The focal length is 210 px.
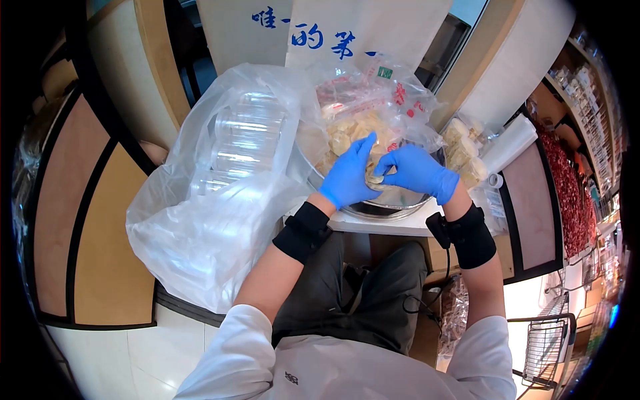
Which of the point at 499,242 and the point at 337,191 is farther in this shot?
the point at 499,242

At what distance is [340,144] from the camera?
0.54m

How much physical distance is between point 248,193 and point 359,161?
20.1 centimetres

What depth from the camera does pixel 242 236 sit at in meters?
0.29

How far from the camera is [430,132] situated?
0.44 meters

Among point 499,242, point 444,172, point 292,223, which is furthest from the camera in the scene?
point 499,242

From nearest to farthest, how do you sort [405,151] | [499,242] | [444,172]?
[444,172], [405,151], [499,242]

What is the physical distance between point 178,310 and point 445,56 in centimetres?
164.2

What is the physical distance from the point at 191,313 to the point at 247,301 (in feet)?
2.54

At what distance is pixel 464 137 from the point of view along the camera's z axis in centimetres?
48.7

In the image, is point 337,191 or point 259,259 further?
point 337,191

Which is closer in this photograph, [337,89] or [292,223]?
[292,223]

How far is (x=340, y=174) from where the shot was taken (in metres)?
0.37

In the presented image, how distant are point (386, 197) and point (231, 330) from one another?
0.47m

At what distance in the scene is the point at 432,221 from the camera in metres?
0.34

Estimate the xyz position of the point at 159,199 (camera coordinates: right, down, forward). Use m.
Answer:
(-0.338, 0.003, 0.318)

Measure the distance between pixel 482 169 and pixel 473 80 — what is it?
1.025 feet

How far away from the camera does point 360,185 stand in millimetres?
371

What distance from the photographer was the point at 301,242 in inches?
13.28

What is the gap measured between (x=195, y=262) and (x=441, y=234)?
407 mm

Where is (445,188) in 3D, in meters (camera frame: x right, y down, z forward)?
(0.184, -0.015, 0.272)

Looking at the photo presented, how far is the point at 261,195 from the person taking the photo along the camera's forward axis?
11.93 inches

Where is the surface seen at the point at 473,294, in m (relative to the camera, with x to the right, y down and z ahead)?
(0.267, 0.172, 0.263)
